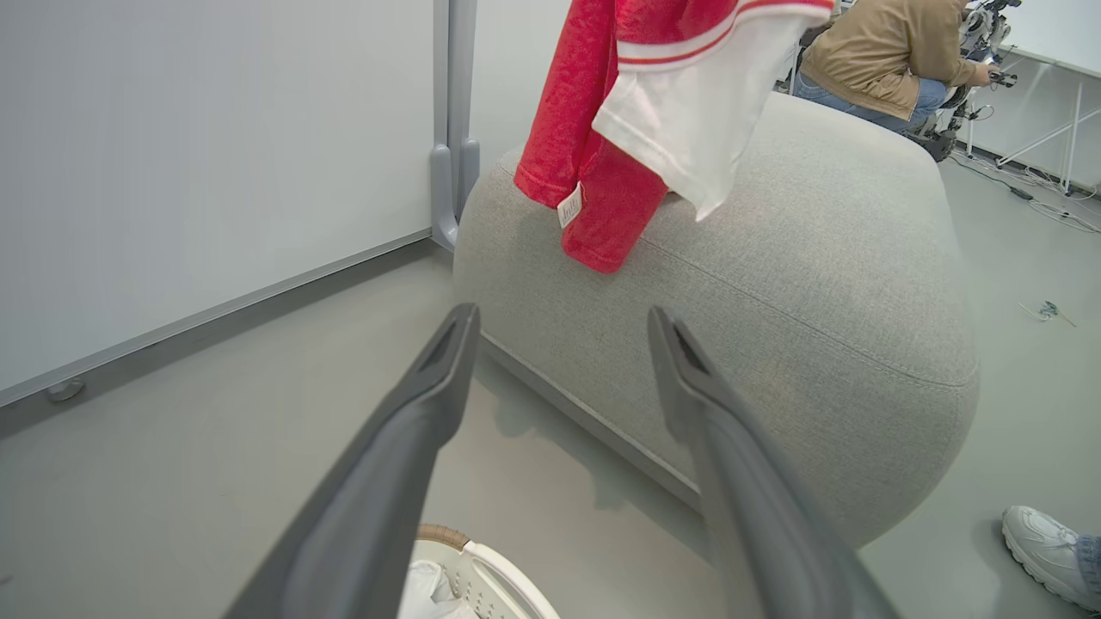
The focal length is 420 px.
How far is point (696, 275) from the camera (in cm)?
37.4
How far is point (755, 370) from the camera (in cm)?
35.3
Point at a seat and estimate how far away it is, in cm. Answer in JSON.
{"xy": [775, 284], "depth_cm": 35.8}
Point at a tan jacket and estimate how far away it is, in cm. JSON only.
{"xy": [876, 43], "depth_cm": 178.9}
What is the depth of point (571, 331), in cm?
44.9
